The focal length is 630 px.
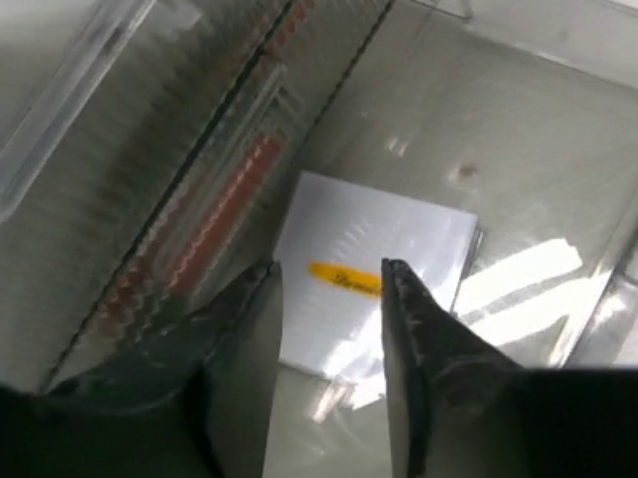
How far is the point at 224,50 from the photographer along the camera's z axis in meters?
0.164

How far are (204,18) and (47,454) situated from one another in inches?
5.01

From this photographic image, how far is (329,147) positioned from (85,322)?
142mm

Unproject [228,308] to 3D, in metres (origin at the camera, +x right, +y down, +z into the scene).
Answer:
(-0.015, 0.012, 0.109)

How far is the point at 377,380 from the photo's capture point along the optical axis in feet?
0.749

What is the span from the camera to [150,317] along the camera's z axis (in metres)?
0.196

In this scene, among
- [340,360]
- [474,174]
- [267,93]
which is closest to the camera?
[267,93]

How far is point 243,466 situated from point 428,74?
21.3 cm

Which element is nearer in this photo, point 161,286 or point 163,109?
point 163,109

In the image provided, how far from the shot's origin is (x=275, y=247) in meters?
0.255

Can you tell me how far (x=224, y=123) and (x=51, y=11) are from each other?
0.169ft

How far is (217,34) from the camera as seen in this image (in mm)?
158

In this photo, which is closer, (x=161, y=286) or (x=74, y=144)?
(x=74, y=144)

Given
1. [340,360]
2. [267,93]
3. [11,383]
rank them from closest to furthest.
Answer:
1. [11,383]
2. [267,93]
3. [340,360]

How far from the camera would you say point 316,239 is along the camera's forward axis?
0.249m

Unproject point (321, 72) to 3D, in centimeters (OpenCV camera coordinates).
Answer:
(0.1, -5.6, 20.7)

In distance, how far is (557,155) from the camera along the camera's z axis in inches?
9.67

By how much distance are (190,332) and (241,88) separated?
9.7 cm

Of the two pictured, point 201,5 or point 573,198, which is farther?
point 573,198

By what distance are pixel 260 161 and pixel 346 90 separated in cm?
9.7

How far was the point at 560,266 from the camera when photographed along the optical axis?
235 mm

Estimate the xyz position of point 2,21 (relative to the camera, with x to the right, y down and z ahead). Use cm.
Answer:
(-7.5, -5.2, 15.0)

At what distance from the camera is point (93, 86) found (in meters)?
0.126
